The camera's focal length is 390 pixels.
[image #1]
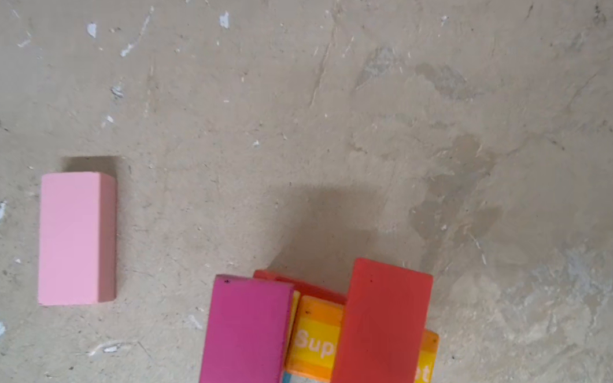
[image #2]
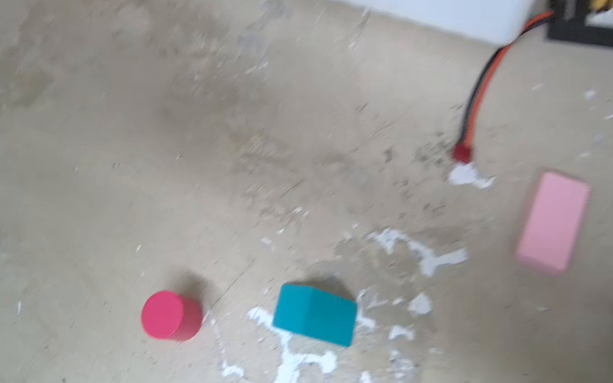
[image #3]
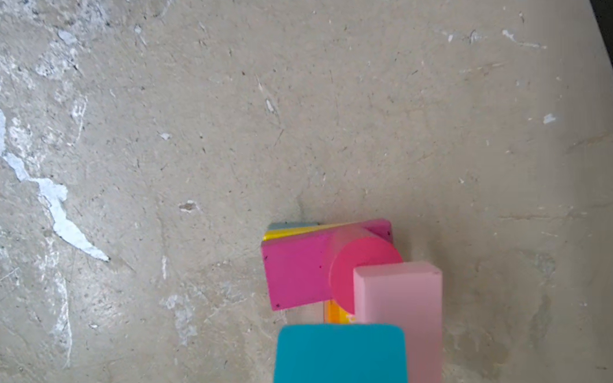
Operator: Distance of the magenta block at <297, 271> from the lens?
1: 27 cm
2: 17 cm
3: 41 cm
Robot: 2
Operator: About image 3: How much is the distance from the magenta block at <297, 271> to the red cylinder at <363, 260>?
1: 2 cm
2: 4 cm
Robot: 2
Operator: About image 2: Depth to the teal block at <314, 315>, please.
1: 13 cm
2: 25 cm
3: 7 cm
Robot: 2
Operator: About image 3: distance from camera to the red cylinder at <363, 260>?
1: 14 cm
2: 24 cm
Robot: 1
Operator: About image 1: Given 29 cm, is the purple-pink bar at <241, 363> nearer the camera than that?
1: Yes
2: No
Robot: 1
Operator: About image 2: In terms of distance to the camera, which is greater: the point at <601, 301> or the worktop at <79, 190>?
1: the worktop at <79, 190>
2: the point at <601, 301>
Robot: 1
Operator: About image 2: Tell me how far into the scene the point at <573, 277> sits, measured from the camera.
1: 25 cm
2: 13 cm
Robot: 1
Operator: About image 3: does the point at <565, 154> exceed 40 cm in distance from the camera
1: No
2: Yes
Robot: 1
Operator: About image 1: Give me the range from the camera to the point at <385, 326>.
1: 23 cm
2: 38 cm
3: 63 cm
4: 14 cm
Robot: 4
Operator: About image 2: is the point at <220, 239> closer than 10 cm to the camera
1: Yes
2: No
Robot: 2
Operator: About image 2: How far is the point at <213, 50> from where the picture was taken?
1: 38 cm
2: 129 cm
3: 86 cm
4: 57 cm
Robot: 1
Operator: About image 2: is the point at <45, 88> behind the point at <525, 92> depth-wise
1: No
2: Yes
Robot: 2
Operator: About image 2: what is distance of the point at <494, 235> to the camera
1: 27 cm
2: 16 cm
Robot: 1
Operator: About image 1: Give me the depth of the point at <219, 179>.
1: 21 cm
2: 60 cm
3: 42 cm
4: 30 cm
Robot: 1
